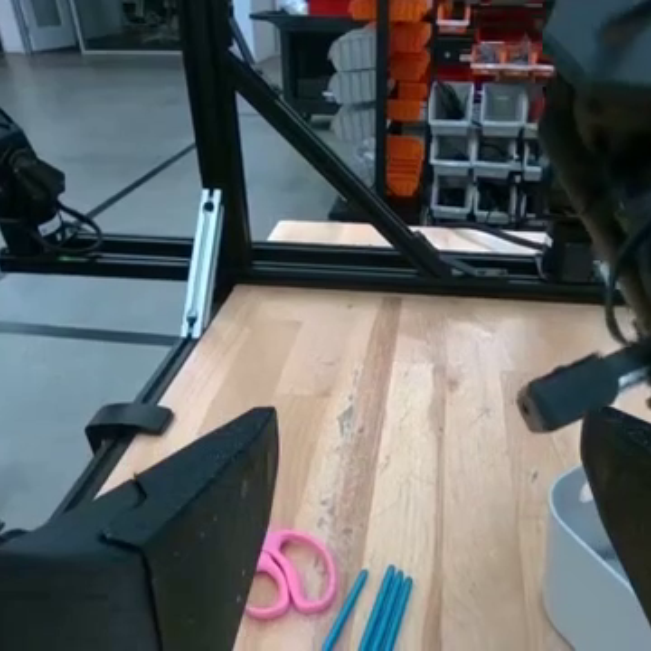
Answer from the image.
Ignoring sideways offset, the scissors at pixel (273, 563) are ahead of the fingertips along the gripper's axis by eighteen centimetres.
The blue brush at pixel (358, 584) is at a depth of thirty-three centimetres.
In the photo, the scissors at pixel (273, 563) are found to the left of the gripper.
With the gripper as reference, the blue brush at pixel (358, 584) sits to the left.
